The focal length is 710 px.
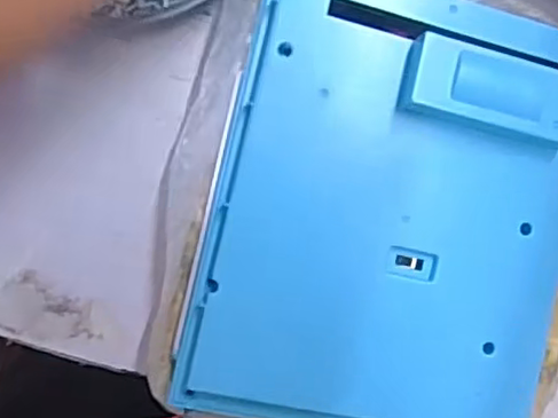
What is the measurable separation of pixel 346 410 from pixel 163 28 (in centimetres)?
16.0

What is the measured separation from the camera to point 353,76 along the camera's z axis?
0.237 metres

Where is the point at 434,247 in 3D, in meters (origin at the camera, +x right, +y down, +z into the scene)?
(0.054, 0.014, 0.242)

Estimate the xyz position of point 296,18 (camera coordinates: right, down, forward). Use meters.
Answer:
(0.006, -0.063, 0.237)

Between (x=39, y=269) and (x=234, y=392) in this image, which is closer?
(x=234, y=392)

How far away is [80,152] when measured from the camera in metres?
0.295

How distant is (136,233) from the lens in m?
0.299

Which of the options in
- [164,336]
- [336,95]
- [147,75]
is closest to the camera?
[336,95]

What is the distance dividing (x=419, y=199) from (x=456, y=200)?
0.013m

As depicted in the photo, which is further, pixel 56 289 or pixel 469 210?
pixel 56 289

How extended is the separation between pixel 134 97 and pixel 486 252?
15.0cm

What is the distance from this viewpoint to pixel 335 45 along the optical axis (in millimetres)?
237

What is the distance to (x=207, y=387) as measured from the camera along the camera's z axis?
243 millimetres

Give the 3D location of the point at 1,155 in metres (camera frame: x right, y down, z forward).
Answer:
(-0.105, -0.021, 0.294)

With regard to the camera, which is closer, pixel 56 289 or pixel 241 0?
pixel 241 0

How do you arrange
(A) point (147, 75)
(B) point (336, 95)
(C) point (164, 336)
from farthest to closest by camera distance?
(A) point (147, 75) > (C) point (164, 336) > (B) point (336, 95)

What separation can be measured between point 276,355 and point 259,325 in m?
0.012

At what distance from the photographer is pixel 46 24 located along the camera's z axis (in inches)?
7.53

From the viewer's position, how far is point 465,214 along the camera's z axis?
0.241 metres

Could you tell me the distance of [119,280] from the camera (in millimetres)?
299

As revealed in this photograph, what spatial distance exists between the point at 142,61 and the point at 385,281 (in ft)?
0.426

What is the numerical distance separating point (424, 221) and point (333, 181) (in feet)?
0.113

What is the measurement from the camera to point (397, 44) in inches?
9.33
